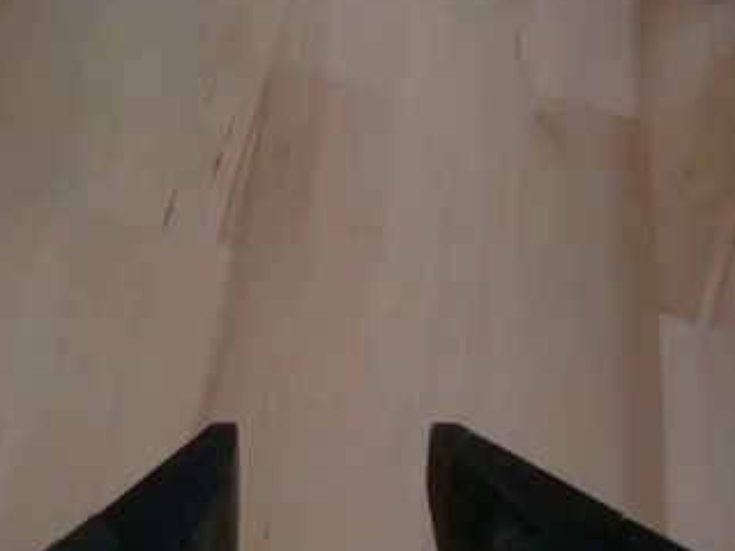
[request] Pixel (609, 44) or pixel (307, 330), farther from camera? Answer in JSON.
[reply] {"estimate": "pixel (609, 44)"}
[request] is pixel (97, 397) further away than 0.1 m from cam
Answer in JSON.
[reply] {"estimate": true}
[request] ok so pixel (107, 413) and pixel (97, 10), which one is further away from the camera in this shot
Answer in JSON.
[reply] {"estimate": "pixel (97, 10)"}
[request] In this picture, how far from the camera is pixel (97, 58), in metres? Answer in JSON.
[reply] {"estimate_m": 0.234}
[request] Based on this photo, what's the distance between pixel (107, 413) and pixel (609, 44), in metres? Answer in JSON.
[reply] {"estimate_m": 0.233}
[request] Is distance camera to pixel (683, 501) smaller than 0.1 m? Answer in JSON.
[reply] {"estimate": false}
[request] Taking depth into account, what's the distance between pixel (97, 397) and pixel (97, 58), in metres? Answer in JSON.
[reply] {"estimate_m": 0.112}
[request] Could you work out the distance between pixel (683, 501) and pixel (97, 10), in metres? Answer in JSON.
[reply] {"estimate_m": 0.237}
